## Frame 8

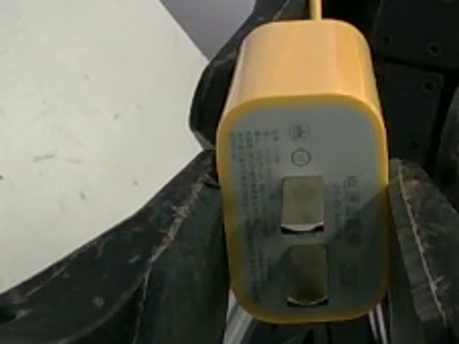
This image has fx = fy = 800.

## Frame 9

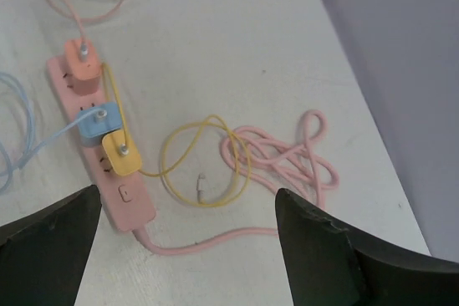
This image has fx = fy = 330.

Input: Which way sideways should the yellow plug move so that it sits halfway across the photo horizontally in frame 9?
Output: Right
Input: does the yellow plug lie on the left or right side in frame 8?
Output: Right
